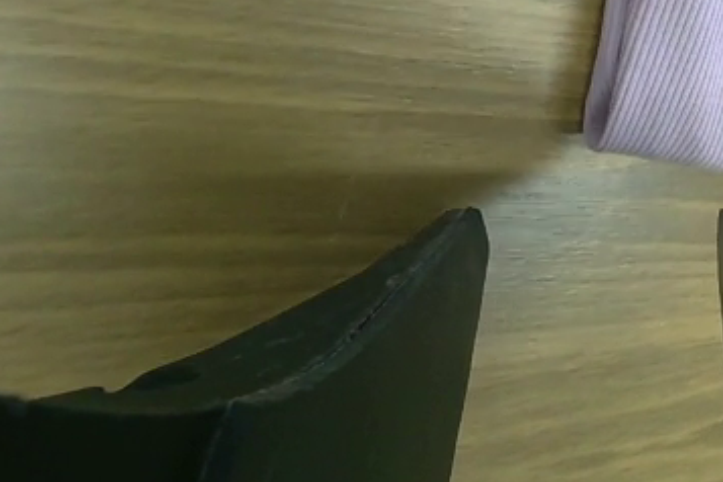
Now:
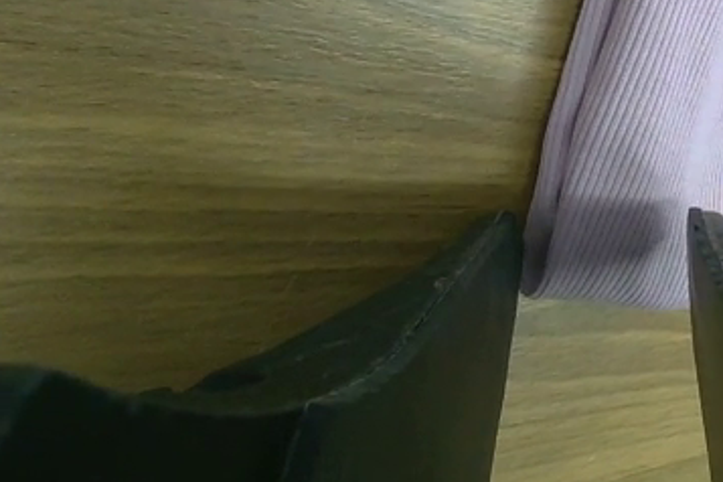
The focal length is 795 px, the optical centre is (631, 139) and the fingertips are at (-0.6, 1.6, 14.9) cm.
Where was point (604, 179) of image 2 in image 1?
[662, 33]
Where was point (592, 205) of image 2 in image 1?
[651, 61]
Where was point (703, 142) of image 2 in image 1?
out of view
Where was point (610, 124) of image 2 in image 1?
out of view
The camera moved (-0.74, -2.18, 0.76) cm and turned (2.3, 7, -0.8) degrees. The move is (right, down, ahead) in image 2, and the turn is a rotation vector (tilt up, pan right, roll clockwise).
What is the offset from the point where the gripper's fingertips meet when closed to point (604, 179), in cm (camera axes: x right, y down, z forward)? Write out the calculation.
In image 1: (662, 33)
Lens distortion: small
Without the rotation = (662, 33) rotated by (-2.3, -7, 0.8) degrees = (566, 65)
Parallax in y = 65 - 179 = -114 px
Pixels from centre = 65 - 139 = -74 px
Depth = (focal length * move down - pixels from centre * move ahead) / parallax = (795 * (-2.18) - (-74) * 0.76) / (-114) = (-1733.1 - (-56.24)) / (-114) = -1676.86 / (-114) = 14.7 cm
Right of the camera = (x - centre x) * depth / focal length = (604 - 631) * 14.7 / 795 = -0.5 cm
Down from the camera = (y - centre y) * depth / focal length = (179 - 139) * 14.7 / 795 = 0.7 cm
From the fingertips = (right, down, depth) - fingertips = (-0.5, 0.7, 14.7) - (-0.6, 1.6, 14.9) = (0.1, -0.9, -0.2) cm
Between the fingers? yes
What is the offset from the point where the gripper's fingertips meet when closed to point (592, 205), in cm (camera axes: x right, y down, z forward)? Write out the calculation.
In image 1: (651, 61)
Lens distortion: small
Without the rotation = (651, 61) rotated by (-2.3, -7, 0.8) degrees = (555, 92)
Parallax in y = 92 - 205 = -113 px
Pixels from centre = 92 - 139 = -47 px
Depth = (focal length * move down - pixels from centre * move ahead) / parallax = (795 * (-2.18) - (-47) * 0.76) / (-113) = (-1733.1 - (-35.72)) / (-113) = -1697.38 / (-113) = 15.0 cm
Right of the camera = (x - centre x) * depth / focal length = (592 - 631) * 15.0 / 795 = -0.7 cm
Down from the camera = (y - centre y) * depth / focal length = (205 - 139) * 15.0 / 795 = 1.2 cm
From the fingertips = (right, down, depth) - fingertips = (-0.7, 1.2, 15.0) - (-0.6, 1.6, 14.9) = (-0.1, -0.4, 0.1) cm
Between the fingers? yes
